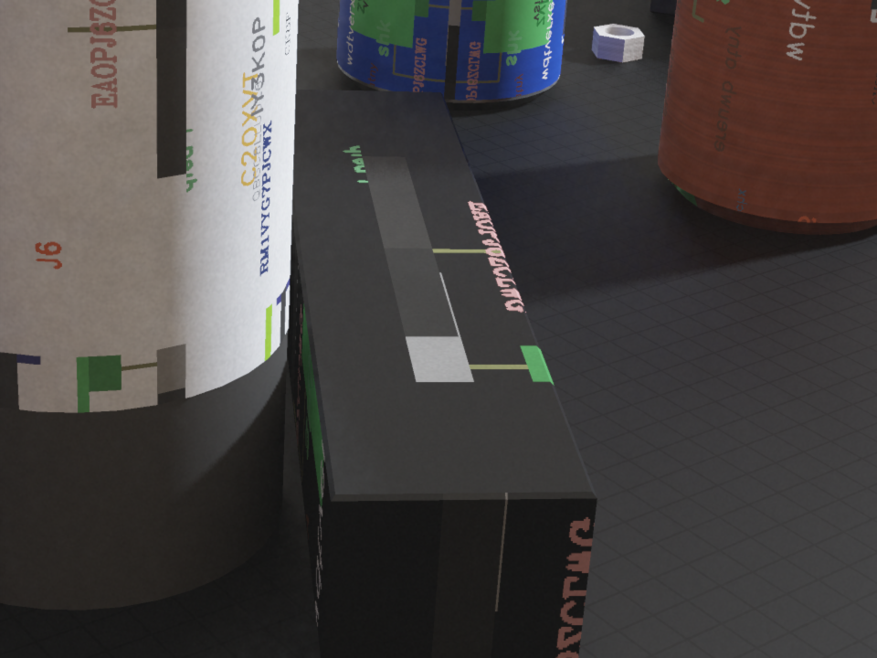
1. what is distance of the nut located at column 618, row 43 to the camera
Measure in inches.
Maybe 24.8 in.
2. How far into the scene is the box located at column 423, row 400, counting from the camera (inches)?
12.8 in from the camera.
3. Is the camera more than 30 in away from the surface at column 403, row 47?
No.
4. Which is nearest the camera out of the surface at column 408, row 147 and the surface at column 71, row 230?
The surface at column 71, row 230 is nearer.
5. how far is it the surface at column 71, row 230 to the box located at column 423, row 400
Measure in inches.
About 2.8 in, straight-line.
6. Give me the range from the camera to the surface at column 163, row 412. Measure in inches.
Depth: 12.3 in.
